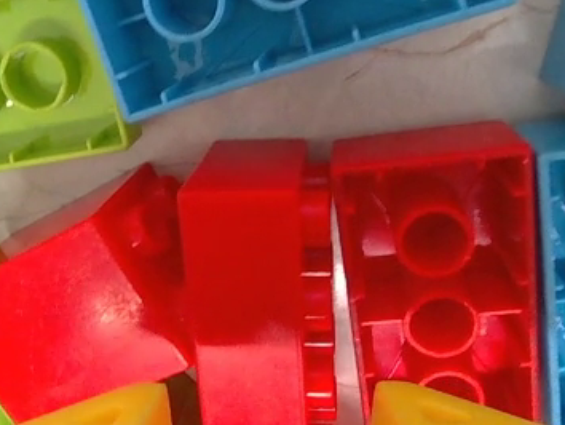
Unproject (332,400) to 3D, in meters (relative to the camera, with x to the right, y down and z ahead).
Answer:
(0.009, 0.033, 0.114)

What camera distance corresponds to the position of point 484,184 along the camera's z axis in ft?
0.37

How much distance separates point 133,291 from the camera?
0.10 m

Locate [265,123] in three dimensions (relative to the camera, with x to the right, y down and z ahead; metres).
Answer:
(-0.003, -0.018, 0.124)

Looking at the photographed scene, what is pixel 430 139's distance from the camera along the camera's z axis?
112 mm

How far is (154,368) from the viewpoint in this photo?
0.363 feet

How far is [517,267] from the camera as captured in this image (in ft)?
0.35

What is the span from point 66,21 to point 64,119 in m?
0.02

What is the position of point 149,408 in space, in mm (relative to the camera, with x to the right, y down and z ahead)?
(-17, 25, 81)

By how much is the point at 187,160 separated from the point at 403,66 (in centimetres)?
4.7

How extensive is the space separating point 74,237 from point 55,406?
3.5 centimetres

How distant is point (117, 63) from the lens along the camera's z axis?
0.331 ft

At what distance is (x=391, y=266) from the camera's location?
0.371 feet

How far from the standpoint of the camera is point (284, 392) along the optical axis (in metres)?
0.11

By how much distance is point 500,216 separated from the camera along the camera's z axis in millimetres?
110

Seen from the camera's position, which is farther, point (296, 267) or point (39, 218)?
point (39, 218)

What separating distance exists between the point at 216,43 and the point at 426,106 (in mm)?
42

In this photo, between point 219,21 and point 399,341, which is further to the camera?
point 399,341

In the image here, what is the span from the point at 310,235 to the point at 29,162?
5.6 cm

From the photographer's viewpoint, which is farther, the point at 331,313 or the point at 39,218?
the point at 39,218

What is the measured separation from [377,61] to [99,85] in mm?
53
